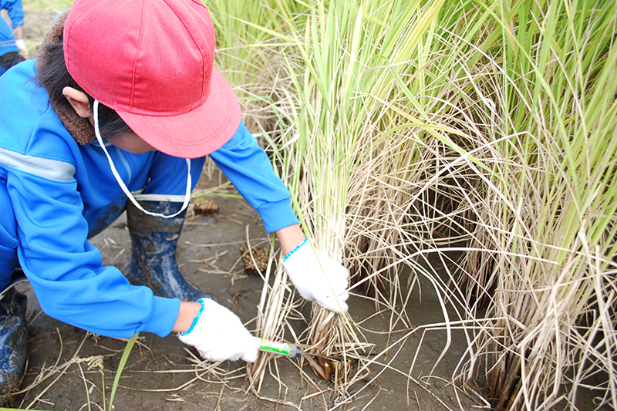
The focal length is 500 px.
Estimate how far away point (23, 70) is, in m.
0.794
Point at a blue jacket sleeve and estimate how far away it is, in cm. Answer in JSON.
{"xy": [77, 264], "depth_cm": 74.3}
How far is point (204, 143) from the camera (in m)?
0.738
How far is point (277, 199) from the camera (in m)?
0.924
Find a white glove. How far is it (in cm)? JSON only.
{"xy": [220, 335], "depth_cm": 83.8}
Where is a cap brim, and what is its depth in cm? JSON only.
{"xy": [192, 123], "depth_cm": 72.8}
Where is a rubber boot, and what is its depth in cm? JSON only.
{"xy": [158, 251], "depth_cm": 105.1}
